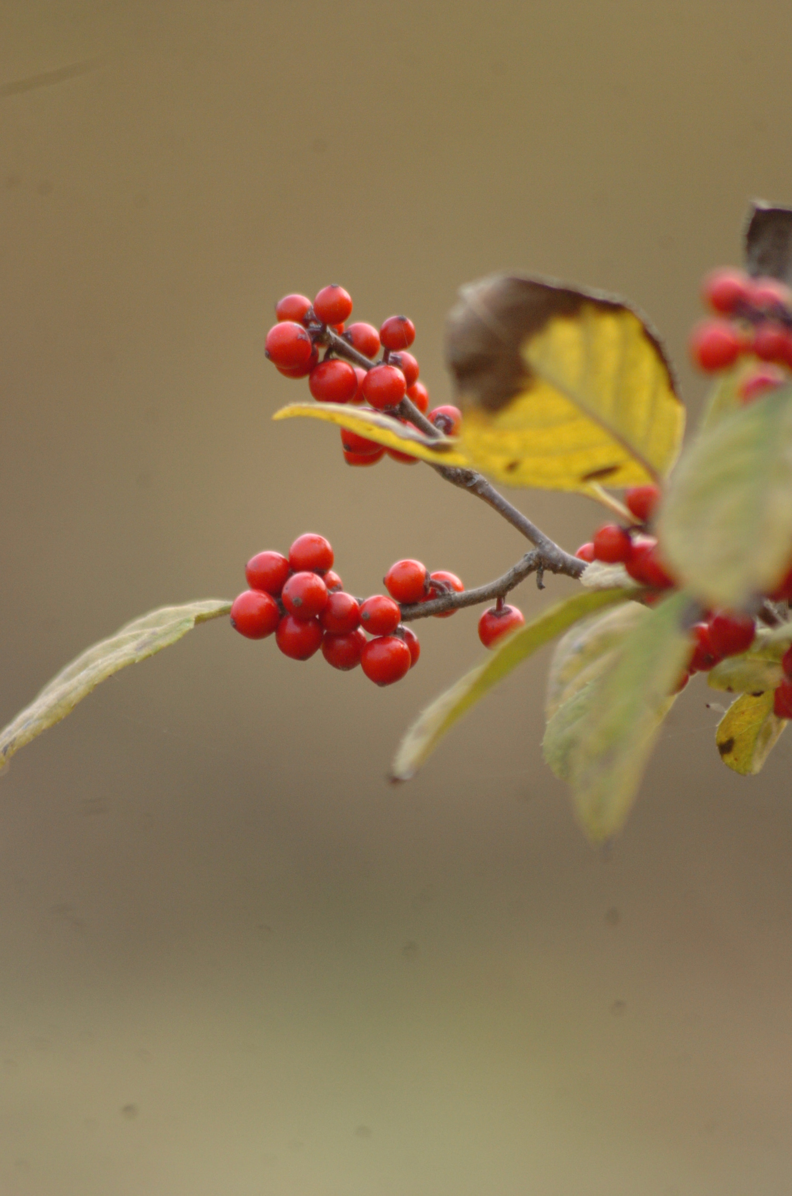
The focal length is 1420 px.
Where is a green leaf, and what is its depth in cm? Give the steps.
Position in the image: (618, 720)
Endpoints: (578, 818), (676, 593)
Size in pixels = sqrt((676 - 578)^2 + (818 - 593)^2) = 245 px
Physical size ≈ 3.5 cm
Depth = focal length * physical size / size in pixels = 1420 * 3.5 / 245 = 20.3 cm
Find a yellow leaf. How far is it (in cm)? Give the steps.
Position in the image: (561, 385)
Endpoints: (451, 313), (671, 462)
Size in pixels = sqrt((671 - 451)^2 + (462 - 313)^2) = 266 px
Physical size ≈ 4.1 cm
Depth = focal length * physical size / size in pixels = 1420 * 4.1 / 266 = 21.9 cm
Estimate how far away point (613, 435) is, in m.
0.227
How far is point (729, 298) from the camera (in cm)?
20.5
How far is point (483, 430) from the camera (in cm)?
21.7
